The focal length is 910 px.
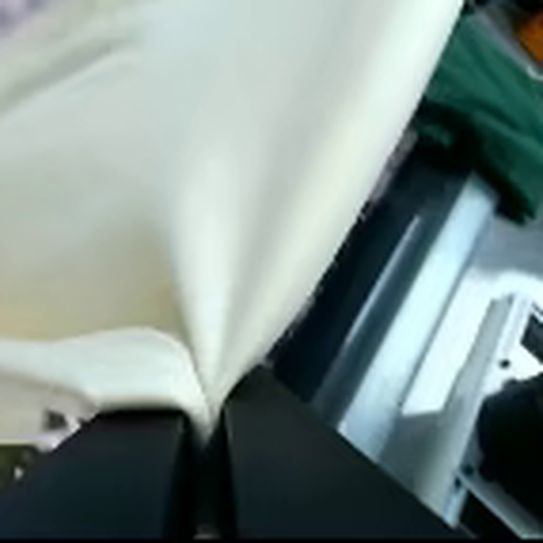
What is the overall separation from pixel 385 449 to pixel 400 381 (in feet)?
0.216

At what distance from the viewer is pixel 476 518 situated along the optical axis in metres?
0.775

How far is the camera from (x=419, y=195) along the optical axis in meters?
0.951

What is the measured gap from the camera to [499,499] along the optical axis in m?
0.778

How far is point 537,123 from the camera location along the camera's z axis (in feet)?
3.404

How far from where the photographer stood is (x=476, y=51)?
1017mm

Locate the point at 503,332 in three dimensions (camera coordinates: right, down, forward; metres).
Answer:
(0.219, 0.057, 0.888)

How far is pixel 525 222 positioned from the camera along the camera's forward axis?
103.3 cm

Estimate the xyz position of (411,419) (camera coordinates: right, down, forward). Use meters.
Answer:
(0.120, 0.127, 0.798)

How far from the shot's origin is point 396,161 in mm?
947

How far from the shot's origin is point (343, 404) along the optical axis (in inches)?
29.82

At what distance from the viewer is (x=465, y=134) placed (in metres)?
0.976

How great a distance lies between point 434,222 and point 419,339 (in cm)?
15.1

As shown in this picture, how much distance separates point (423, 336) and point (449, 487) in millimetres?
143

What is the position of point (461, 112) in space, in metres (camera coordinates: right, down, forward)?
(0.198, -0.167, 0.964)

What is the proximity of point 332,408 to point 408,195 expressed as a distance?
0.277 meters

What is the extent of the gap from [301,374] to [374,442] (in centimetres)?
7.9

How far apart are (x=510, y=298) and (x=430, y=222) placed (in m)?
0.108
